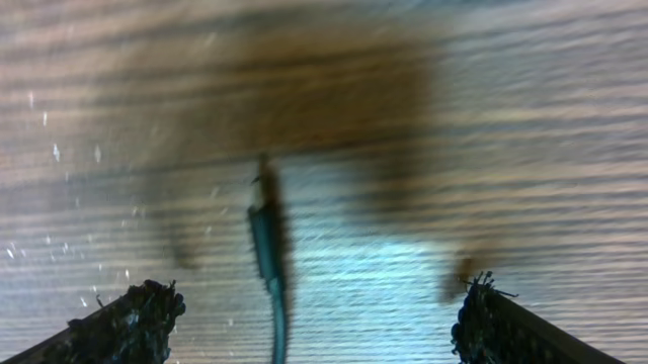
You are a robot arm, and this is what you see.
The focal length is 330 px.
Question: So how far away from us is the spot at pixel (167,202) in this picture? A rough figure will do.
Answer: Roughly 10 cm.

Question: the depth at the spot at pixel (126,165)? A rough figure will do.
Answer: Roughly 10 cm.

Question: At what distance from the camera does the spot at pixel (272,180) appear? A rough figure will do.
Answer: Roughly 10 cm.

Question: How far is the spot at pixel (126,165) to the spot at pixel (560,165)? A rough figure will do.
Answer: Roughly 12 cm.

